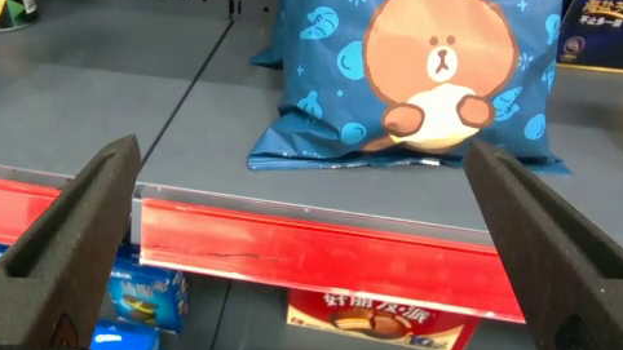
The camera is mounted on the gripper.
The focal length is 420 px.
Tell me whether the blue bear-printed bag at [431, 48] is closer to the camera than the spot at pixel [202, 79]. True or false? true
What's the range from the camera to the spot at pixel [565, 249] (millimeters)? 87
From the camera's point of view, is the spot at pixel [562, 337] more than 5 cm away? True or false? true
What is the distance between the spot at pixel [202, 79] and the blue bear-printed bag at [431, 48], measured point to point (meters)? 0.18
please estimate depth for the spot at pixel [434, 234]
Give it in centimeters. 23
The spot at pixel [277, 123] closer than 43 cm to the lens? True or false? true
